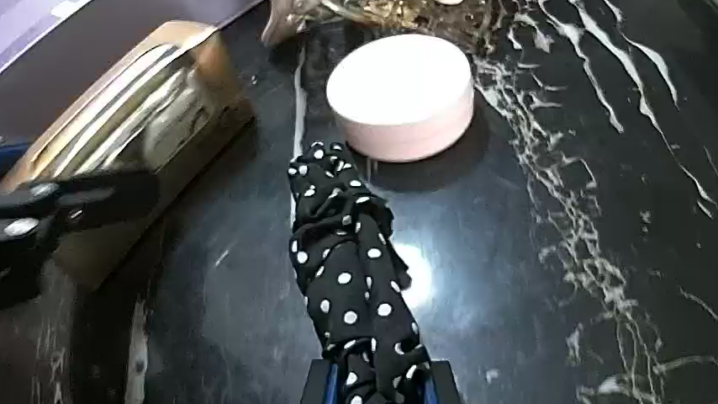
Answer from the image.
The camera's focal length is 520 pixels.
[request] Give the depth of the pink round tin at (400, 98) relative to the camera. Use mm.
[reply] That's 162 mm.
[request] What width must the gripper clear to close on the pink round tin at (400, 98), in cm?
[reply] Probably around 4.7 cm.
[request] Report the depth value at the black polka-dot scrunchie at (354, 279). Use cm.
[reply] Roughly 12.4 cm from the viewpoint.
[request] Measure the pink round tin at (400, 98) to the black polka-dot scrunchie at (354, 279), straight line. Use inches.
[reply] I get 2.7 in.
